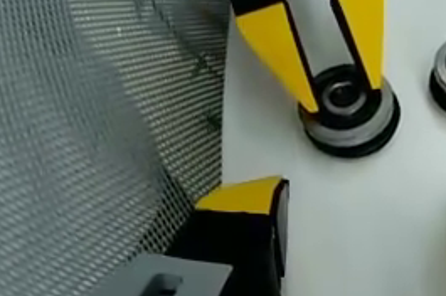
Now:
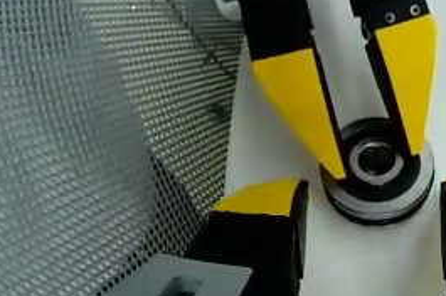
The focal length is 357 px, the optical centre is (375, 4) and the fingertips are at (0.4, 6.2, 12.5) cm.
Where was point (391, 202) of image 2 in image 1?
[358, 129]
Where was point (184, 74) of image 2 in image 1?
[177, 79]
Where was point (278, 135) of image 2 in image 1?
[260, 90]
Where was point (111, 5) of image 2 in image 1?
[105, 15]
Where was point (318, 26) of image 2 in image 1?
out of view
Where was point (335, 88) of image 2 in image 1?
[307, 40]
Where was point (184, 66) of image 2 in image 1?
[176, 72]
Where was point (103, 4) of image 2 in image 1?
[98, 14]
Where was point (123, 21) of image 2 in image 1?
[117, 28]
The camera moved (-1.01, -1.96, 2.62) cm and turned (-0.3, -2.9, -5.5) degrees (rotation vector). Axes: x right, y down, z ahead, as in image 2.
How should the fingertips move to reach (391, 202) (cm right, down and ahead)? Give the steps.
Same point in image 1: (358, 129)
Lens distortion: too large to triangulate
Estimated depth ≈ 10.9 cm
Right of the camera ≈ 0.6 cm
Down from the camera ≈ 6.8 cm
From the fingertips = (right, down, depth) - fingertips = (0.6, 6.8, 10.9) - (0.4, 6.2, 12.5) = (0.2, 0.6, -1.6) cm
Between the fingers? yes
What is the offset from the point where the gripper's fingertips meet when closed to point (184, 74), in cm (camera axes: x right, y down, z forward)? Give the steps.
Same point in image 1: (177, 79)
Lens distortion: too large to triangulate
Estimated depth ≈ 17.2 cm
Right of the camera ≈ -10.4 cm
Down from the camera ≈ 3.8 cm
From the fingertips = (right, down, depth) - fingertips = (-10.4, 3.8, 17.2) - (0.4, 6.2, 12.5) = (-10.8, -2.4, 4.7) cm
Between the fingers? no
